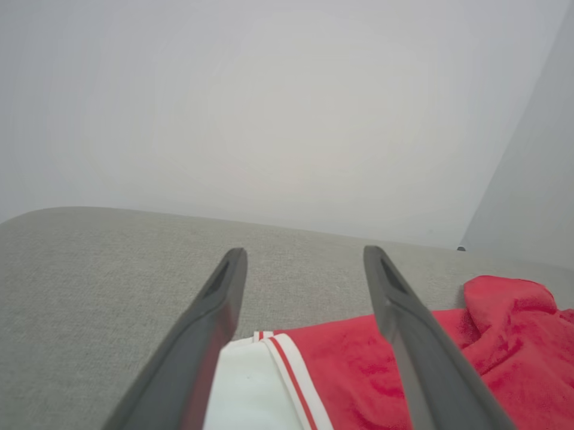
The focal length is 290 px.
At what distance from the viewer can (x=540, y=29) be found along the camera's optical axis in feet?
1.75

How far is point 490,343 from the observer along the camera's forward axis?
9.42 inches

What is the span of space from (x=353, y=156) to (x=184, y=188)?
0.38 meters

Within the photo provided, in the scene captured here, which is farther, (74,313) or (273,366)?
(74,313)

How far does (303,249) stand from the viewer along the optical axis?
1.294 ft

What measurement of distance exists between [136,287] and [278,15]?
50.0cm

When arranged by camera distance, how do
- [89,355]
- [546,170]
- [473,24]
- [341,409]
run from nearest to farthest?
[341,409], [89,355], [473,24], [546,170]

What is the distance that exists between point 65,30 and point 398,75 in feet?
2.04

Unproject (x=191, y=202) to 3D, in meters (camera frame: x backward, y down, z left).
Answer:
(-0.675, -0.028, 0.213)

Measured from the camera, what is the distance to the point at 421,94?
0.59m

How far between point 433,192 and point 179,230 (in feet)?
1.94

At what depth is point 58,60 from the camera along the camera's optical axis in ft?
1.76

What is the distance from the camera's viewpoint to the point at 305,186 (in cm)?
67.5

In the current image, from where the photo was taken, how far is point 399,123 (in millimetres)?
617

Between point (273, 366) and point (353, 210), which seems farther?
point (353, 210)

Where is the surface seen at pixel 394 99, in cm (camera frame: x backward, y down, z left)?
(-59.3, -24.4, -22.7)

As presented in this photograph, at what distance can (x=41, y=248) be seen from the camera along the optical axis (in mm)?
352

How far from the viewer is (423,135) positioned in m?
0.63

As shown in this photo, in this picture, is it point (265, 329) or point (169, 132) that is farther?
point (169, 132)

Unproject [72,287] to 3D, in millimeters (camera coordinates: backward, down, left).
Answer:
(-293, 70, 205)

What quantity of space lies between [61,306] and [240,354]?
0.588 feet

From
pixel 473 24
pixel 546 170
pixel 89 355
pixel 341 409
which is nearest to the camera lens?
pixel 341 409

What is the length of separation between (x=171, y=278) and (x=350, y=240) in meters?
0.24
